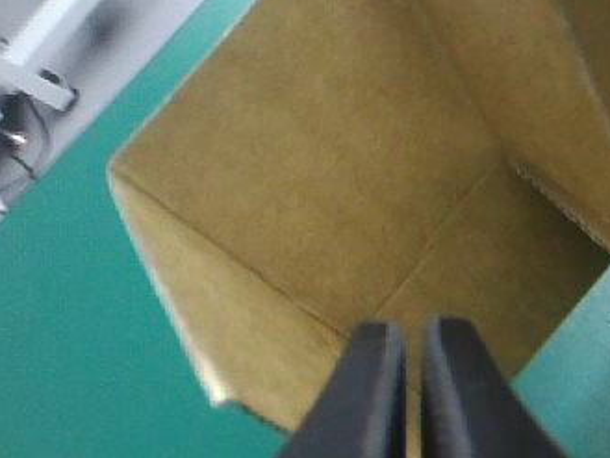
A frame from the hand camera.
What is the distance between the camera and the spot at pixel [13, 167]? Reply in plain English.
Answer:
The scene depth at the spot at pixel [13, 167] is 210.7 cm.
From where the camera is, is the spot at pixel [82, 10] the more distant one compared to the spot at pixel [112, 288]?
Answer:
yes
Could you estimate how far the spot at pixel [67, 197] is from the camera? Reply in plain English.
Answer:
The distance from the camera to the spot at pixel [67, 197] comes out to 63.6 cm.
